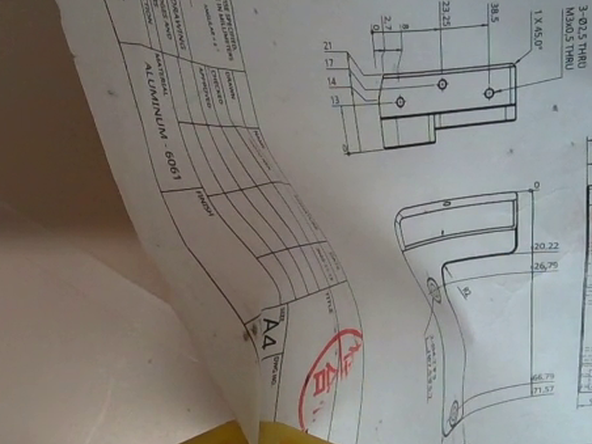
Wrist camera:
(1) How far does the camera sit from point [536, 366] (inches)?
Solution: Approx. 7.6 in
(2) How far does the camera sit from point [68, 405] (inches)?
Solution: Approx. 5.6 in
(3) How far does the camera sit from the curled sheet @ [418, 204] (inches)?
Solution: Approx. 6.8 in
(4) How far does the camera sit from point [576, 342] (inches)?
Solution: Approx. 7.7 in
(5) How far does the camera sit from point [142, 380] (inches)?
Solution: Approx. 5.8 in
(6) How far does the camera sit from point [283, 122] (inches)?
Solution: Approx. 6.1 in
